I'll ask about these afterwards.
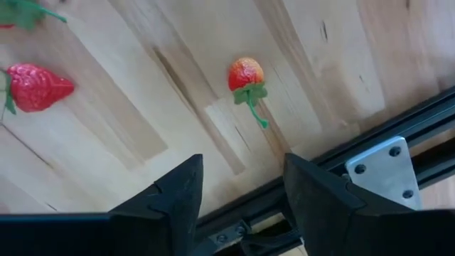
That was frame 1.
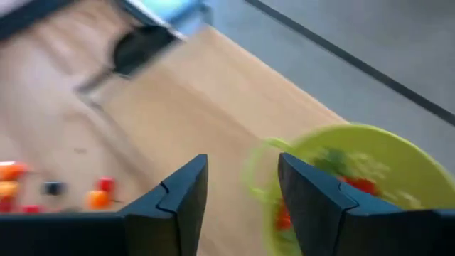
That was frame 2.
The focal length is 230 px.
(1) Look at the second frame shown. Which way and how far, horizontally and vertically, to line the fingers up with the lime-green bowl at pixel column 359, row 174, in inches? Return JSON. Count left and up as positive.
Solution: {"left_in": -4.7, "up_in": -2.6}
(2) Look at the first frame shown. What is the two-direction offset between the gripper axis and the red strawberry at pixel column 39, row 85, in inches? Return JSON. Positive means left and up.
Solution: {"left_in": 5.1, "up_in": 1.2}
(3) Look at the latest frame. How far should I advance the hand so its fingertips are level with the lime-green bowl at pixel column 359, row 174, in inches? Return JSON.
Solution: {"answer_in": 3.9}
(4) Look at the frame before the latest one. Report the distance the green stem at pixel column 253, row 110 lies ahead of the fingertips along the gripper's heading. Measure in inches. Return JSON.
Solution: {"answer_in": 3.2}
